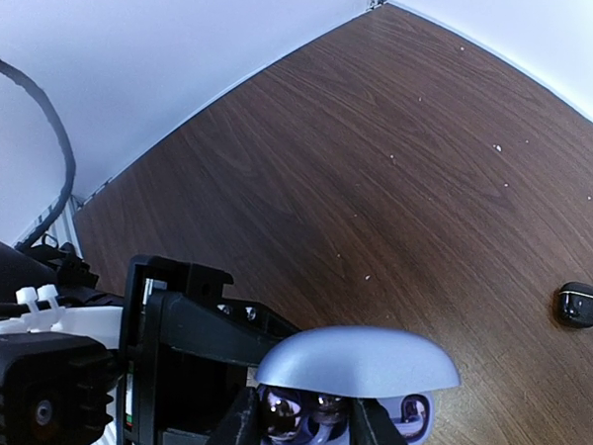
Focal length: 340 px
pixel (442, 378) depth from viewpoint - 0.08 meters
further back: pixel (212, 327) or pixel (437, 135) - Pixel (437, 135)
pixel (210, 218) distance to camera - 0.40 meters
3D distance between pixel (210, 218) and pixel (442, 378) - 0.36 meters
